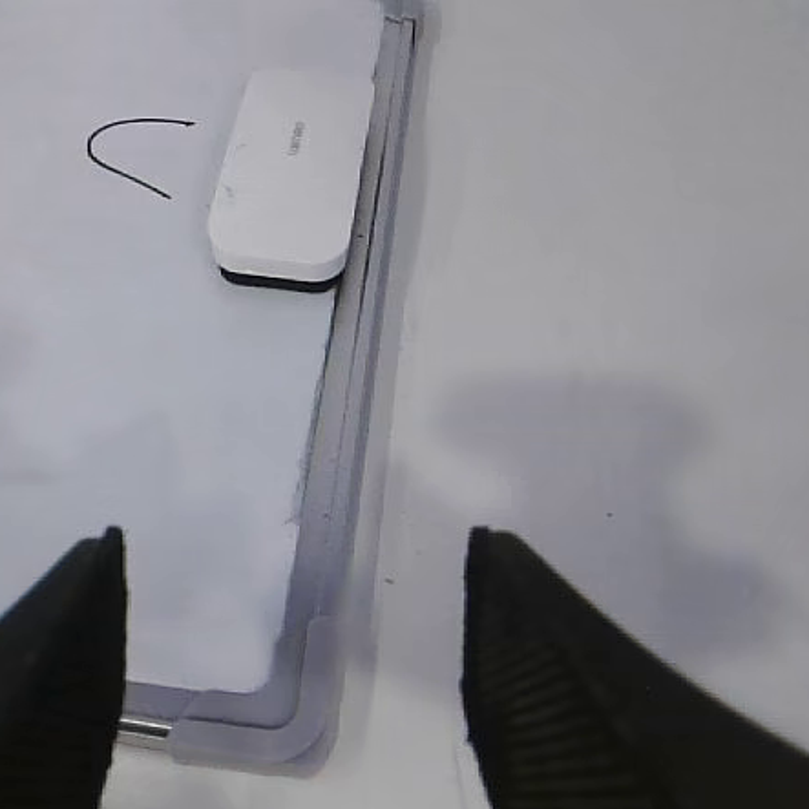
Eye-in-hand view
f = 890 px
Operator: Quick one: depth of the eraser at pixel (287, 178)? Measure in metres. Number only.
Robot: 0.39
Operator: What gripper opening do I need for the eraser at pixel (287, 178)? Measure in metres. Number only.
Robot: 0.06
